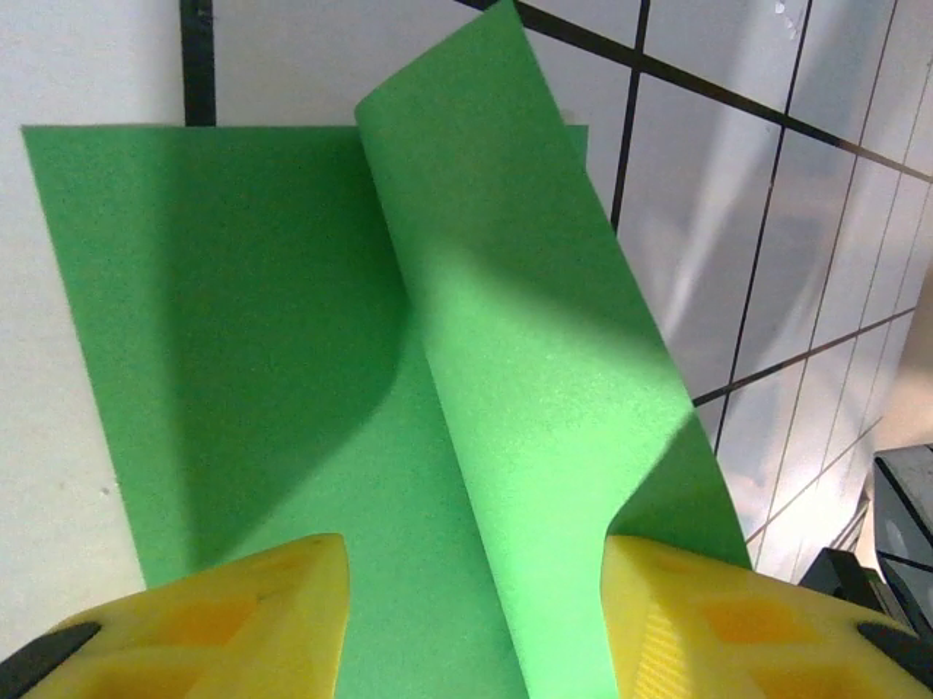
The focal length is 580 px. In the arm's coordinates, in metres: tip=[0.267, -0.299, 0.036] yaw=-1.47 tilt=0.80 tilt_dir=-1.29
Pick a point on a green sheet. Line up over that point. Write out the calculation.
Green sheet: at (471, 415)
Where the gripper would land: (384, 504)
Error right in the picture ≈ 0.000 m
Error up in the picture ≈ 0.027 m
Picture right, in the arm's axes = (cos(yaw), sin(yaw)) = (cos(-1.47), sin(-1.47)) = (0.101, -0.995)
Picture up, in the arm's axes = (-sin(yaw), cos(yaw)) = (0.995, 0.101)
Move = error right × picture right + error up × picture up = 0.000 × (0.101, -0.995) + 0.027 × (0.995, 0.101) = (0.027, 0.003) m
Goal = tip + move = (0.267, -0.299) + (0.027, 0.003) = (0.294, -0.296) m
Length of the move = √(0.027² + 0.003²) = 0.027 m
Lined up before moving (within 0.02 m)? 0.027 ≥ 0.02, so no
